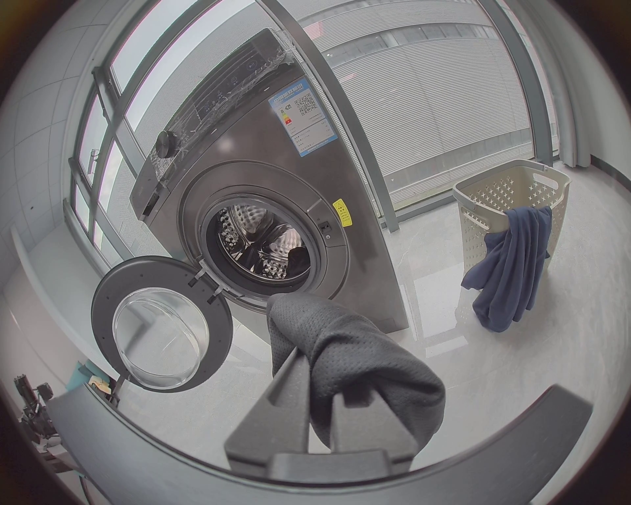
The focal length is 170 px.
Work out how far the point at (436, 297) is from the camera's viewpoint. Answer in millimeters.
Looks like 546 mm.
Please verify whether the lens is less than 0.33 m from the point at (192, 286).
no
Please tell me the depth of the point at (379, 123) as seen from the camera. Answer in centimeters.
Roughly 78.4 cm.
